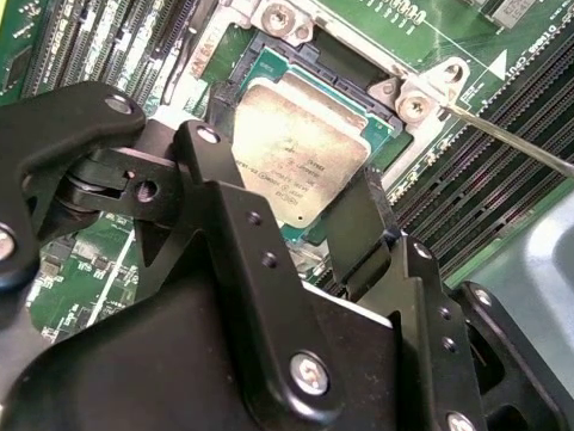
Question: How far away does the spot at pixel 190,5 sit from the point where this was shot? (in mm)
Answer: 127 millimeters or so.

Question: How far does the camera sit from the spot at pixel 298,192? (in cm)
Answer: I'd estimate 15.4 centimeters.

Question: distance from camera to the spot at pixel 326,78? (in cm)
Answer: About 13.7 centimeters from the camera.

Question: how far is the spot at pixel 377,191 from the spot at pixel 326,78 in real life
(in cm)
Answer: 3.7 centimeters

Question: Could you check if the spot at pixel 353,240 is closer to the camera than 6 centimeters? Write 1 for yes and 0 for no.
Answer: 0

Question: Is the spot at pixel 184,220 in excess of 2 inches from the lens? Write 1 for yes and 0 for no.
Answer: 1

